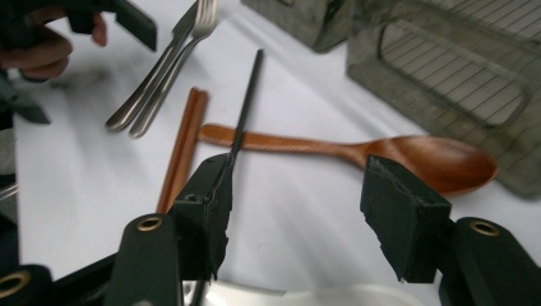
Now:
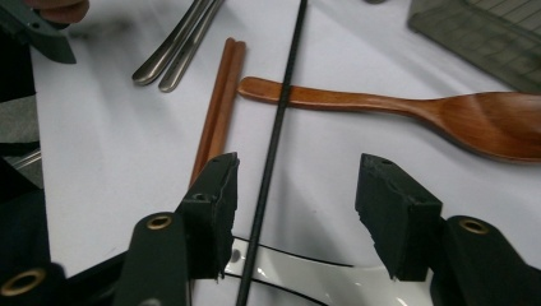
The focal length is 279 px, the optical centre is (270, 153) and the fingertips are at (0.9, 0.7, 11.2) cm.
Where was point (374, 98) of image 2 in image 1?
[313, 142]
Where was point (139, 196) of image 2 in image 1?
[107, 237]
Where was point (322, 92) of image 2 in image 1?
[271, 136]
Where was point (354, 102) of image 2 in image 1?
[297, 145]
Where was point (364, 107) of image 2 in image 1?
[305, 150]
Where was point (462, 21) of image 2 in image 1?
[384, 74]
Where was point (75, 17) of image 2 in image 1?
[55, 72]
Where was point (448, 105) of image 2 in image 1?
[372, 147]
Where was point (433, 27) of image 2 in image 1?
[365, 77]
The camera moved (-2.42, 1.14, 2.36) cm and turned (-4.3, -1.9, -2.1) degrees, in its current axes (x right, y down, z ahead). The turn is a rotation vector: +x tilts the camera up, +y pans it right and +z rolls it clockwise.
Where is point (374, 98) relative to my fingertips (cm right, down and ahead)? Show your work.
Same point in image 1: (313, 142)
Lens distortion: small
Corrected for the turn = (313, 142) rotated by (4.3, 1.9, 2.1) degrees = (324, 123)
Parallax in x = 324 - 374 = -50 px
Pixels from centre = 324 - 270 = 54 px
Depth = (focal length * move right - pixels from centre * move ahead) / parallax = (279 * (-2.42) - 54 * 2.36) / (-50) = (-675.18 - 127.44) / (-50) = -802.62 / (-50) = 16.1 cm
Right of the camera = (x - centre x) * depth / focal length = (374 - 270) * 16.1 / 279 = 6.0 cm
Down from the camera = (y - centre y) * depth / focal length = (98 - 153) * 16.1 / 279 = -3.2 cm
From the fingertips = (right, down, depth) - fingertips = (6.0, -3.2, 16.1) - (0.9, 0.7, 11.2) = (5.1, -3.9, 4.9) cm
If I closed now, would that point be between the fingertips? no
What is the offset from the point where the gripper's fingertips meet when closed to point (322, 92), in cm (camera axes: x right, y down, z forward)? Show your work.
Same point in image 1: (271, 136)
Lens distortion: small
Corrected for the turn = (271, 136) rotated by (4.3, 1.9, 2.1) degrees = (281, 115)
Parallax in x = 281 - 322 = -41 px
Pixels from centre = 281 - 270 = 11 px
Depth = (focal length * move right - pixels from centre * move ahead) / parallax = (279 * (-2.42) - 11 * 2.36) / (-41) = (-675.18 - 25.96) / (-41) = -701.14 / (-41) = 17.1 cm
Right of the camera = (x - centre x) * depth / focal length = (322 - 270) * 17.1 / 279 = 3.2 cm
Down from the camera = (y - centre y) * depth / focal length = (92 - 153) * 17.1 / 279 = -3.7 cm
From the fingertips = (right, down, depth) - fingertips = (3.2, -3.7, 17.1) - (0.9, 0.7, 11.2) = (2.3, -4.4, 5.9) cm
If I closed now, would that point be between the fingertips? no
